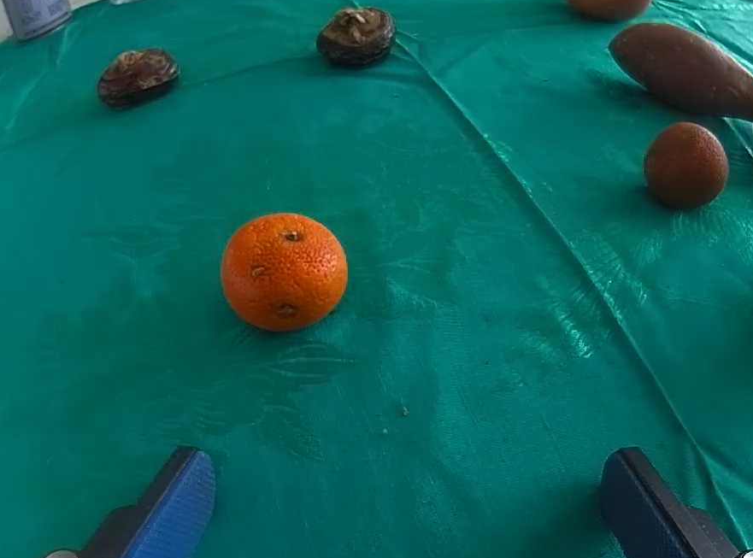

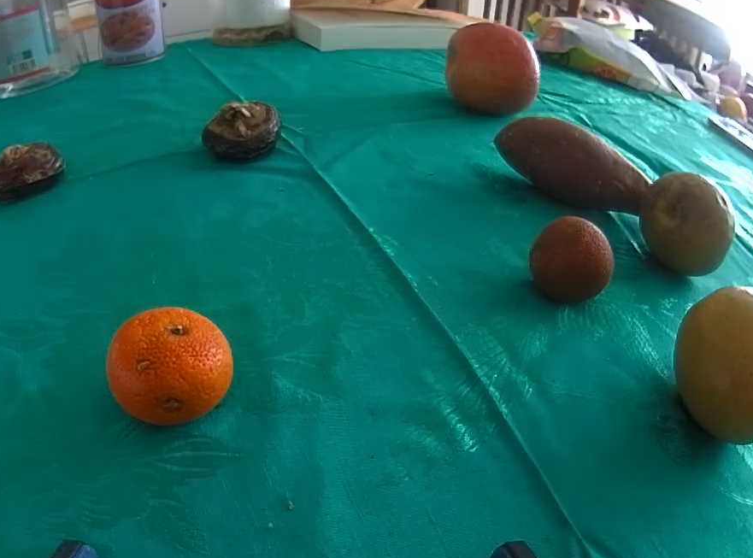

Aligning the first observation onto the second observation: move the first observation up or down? down
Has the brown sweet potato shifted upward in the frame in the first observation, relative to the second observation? yes
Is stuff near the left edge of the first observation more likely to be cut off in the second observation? yes
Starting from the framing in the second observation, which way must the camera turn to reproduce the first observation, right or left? left
